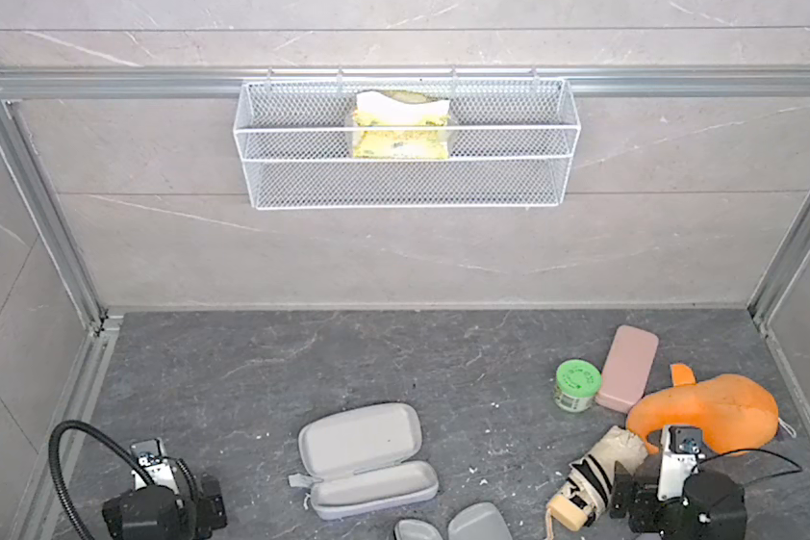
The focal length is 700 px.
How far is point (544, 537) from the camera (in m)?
0.95
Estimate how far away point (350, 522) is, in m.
0.98
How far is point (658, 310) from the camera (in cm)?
123.9
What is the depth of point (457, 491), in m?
1.01
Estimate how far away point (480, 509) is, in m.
0.95
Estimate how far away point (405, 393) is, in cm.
111.9
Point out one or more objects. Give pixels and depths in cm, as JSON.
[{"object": "green lidded small jar", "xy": [577, 381], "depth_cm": 107.2}, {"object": "pink rectangular case", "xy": [631, 360], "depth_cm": 112.8}]
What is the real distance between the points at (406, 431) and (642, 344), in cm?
42.8
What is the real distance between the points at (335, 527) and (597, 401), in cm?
45.3
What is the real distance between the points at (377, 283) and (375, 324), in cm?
7.6
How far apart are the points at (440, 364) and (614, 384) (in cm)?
27.7
